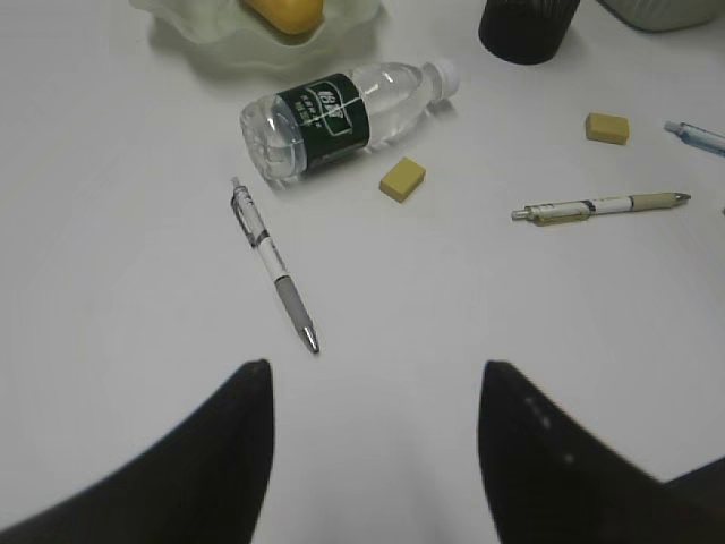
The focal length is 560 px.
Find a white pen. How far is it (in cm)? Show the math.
Position in the image: (600, 205)
Edge pixels: (511, 218), (690, 198)
Apparent span = sqrt((690 - 511)^2 + (218 - 198)^2) = 180 px
Physical span ≈ 14.4 cm
Distance from the camera = focal length * physical span / apparent span = 560 * 14.4 / 180 = 44.8 cm
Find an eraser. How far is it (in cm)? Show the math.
Position in the image: (402, 179)
Edge pixels: (391, 168), (412, 189)
Apparent span = sqrt((412 - 391)^2 + (189 - 168)^2) = 30 px
Physical span ≈ 2.4 cm
Distance from the camera = focal length * physical span / apparent span = 560 * 2.4 / 30 = 44.8 cm
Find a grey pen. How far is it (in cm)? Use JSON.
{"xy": [275, 263], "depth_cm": 37.2}
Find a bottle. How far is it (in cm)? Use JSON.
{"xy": [340, 112], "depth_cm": 39.5}
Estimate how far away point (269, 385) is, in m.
0.11
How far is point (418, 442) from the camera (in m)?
0.32
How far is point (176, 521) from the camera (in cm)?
6.6
